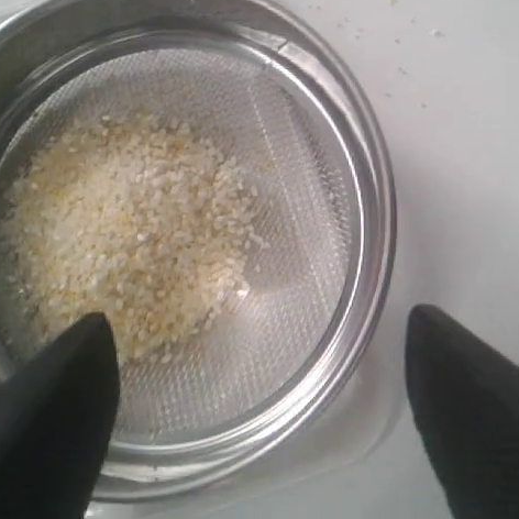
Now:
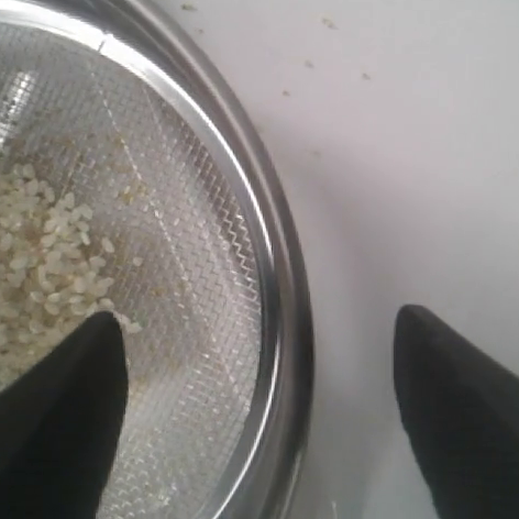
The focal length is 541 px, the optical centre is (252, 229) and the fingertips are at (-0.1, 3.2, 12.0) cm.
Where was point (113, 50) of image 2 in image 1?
[271, 72]
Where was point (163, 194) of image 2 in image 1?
[288, 170]
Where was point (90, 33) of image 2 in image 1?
[258, 61]
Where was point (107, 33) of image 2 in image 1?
[269, 61]
